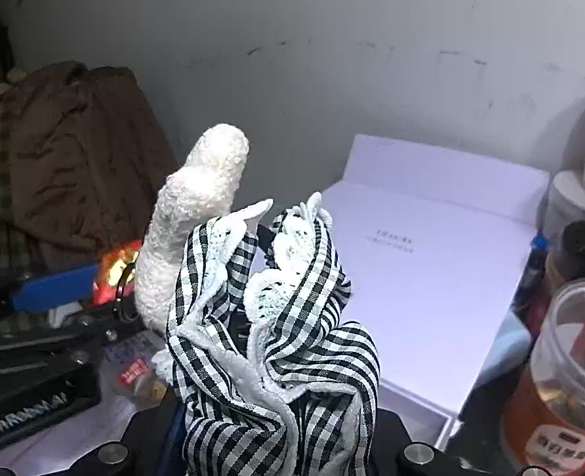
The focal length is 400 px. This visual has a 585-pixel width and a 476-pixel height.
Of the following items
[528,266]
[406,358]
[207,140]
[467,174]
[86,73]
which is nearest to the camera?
[207,140]

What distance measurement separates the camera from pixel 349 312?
0.266 m

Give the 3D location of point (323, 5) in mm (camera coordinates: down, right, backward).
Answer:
(-279, 41, -428)

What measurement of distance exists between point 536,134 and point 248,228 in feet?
1.108

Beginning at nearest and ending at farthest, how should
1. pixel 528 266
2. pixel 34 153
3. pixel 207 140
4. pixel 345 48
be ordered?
pixel 207 140
pixel 528 266
pixel 345 48
pixel 34 153

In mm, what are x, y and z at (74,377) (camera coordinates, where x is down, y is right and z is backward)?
(42, -67, -107)

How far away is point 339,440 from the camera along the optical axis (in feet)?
0.295

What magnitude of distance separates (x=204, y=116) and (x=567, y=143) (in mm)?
615

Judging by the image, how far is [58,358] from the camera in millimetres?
110

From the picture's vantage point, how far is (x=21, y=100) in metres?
0.598

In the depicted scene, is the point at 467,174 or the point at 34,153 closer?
the point at 467,174

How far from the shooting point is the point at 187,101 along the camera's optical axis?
748mm

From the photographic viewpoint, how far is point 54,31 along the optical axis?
1.175 metres

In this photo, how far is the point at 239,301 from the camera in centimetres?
10.3

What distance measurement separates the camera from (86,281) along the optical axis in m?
0.187

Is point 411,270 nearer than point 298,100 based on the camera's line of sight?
Yes

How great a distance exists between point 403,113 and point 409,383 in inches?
12.46

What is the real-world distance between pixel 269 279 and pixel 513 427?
0.678 ft

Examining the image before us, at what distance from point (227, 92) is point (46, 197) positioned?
0.367 m

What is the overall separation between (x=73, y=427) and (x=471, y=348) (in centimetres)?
28.3

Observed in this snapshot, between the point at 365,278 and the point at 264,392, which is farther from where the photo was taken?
the point at 365,278

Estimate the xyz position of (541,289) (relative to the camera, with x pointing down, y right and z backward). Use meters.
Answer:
(0.035, 0.190, -0.263)

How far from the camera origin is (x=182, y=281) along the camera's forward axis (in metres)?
0.104
